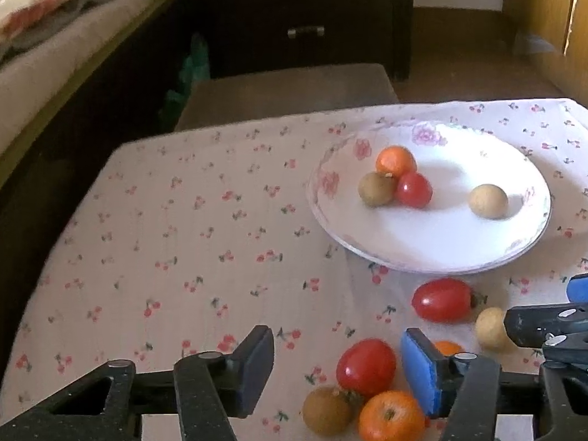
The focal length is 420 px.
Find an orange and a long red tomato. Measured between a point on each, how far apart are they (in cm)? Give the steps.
Orange: at (392, 421), depth ≈ 19.2 cm
Long red tomato: at (441, 299), depth ≈ 24.5 cm
Difference across the image ≈ 6.4 cm
Depth difference = 24.5 − 19.2 = 5.3 cm
Total distance = √(difference across the image² + depth difference²) = √(6.4² + 5.3²) = 8.3 cm
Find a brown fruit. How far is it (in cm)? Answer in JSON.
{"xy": [327, 409], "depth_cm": 20.0}
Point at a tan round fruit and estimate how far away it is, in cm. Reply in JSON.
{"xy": [490, 327], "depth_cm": 23.0}
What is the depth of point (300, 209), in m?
0.34
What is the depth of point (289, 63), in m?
1.01
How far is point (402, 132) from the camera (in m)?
0.37
